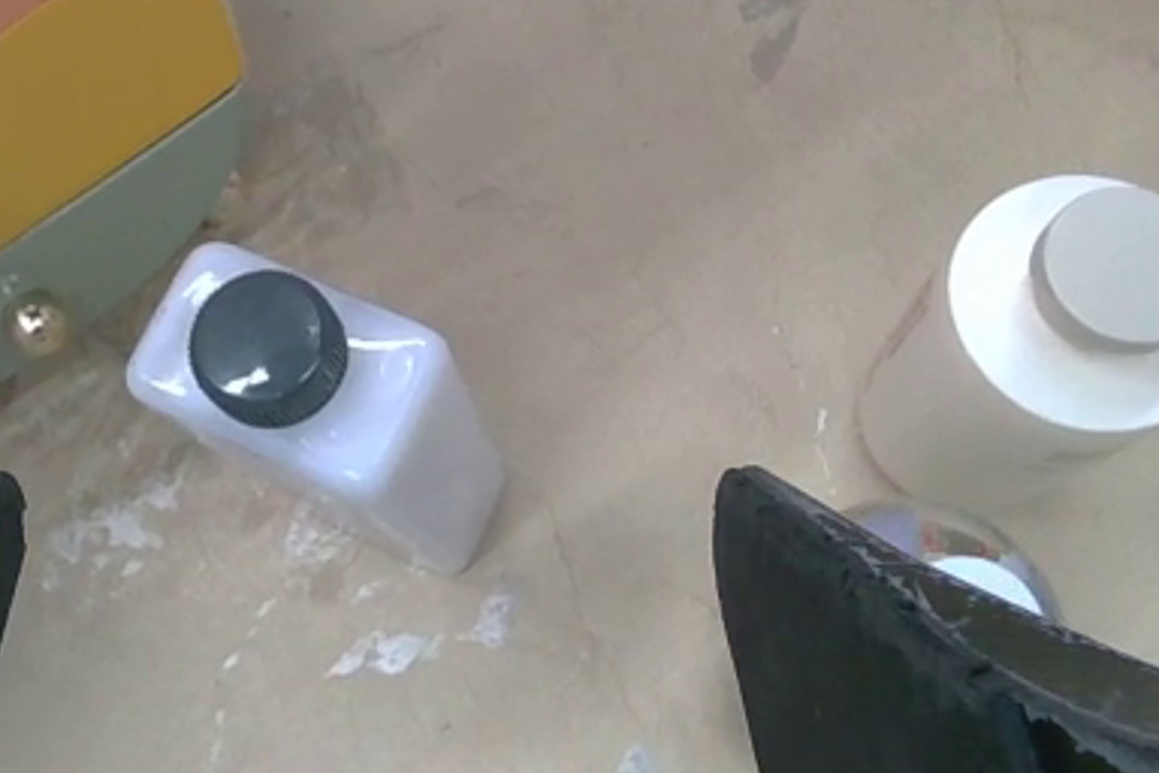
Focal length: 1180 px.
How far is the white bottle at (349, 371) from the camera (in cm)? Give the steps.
True size ~ 4.8 cm
Edges: (287, 482), (385, 308)
Apparent size = sqrt((385 - 287)**2 + (482 - 308)**2) = 200 px
Distance from the camera = focal length * true size / apparent size = 1180 * 4.8 / 200 = 28.3 cm
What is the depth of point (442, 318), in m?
0.456
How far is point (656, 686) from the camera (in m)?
0.400
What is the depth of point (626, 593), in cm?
41.2
